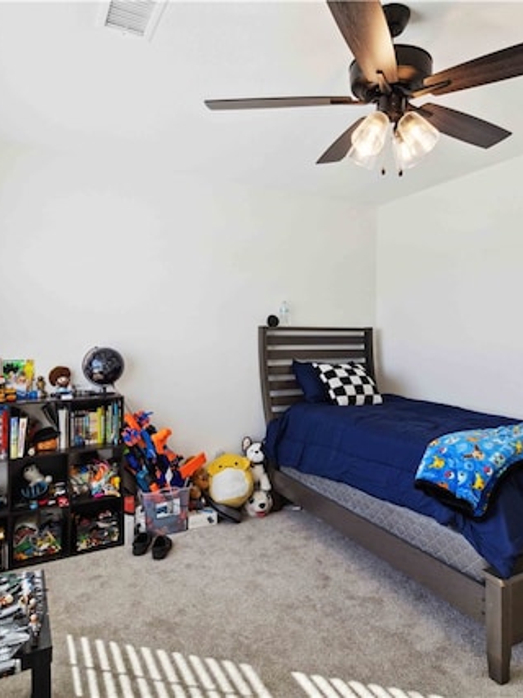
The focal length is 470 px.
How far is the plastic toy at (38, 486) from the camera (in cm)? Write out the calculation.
Opposite edges: (34, 463), (34, 503)
Real size ≈ 23.5 cm
Size in pixels = 503 − 463 = 40 px
Depth = focal length × real size / size in pixels = 470 × 23.5 / 40 = 276.1 cm
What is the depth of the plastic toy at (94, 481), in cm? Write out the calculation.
Opposite edges: (69, 478), (120, 478)
Real size ≈ 32.0 cm
Size in pixels = 120 − 69 = 51 px
Depth = focal length × real size / size in pixels = 470 × 32.0 / 51 = 294.9 cm
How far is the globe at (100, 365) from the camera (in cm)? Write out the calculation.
Opposite edges: (81, 367), (124, 367)
Real size ≈ 27.4 cm
Size in pixels = 124 − 81 = 43 px
Depth = focal length × real size / size in pixels = 470 × 27.4 / 43 = 299.5 cm
